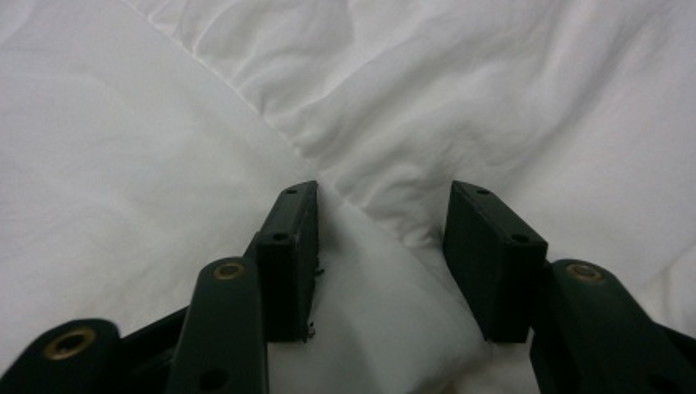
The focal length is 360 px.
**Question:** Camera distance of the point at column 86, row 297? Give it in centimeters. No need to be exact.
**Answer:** 12

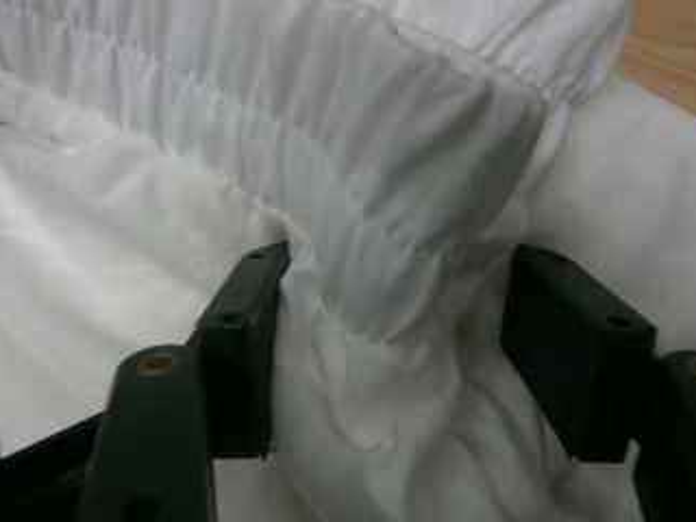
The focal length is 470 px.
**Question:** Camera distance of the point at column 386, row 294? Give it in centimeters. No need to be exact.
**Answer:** 9

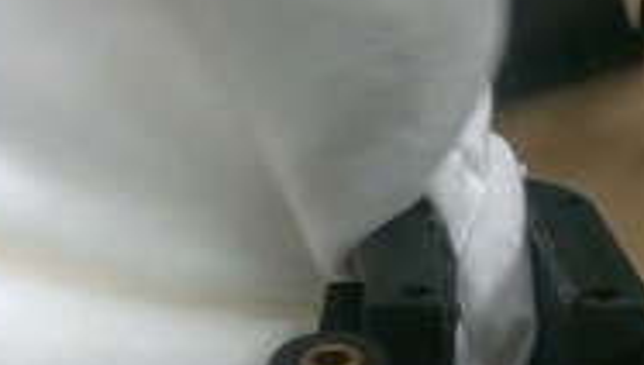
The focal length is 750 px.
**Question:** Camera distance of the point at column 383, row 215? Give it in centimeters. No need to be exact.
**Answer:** 10

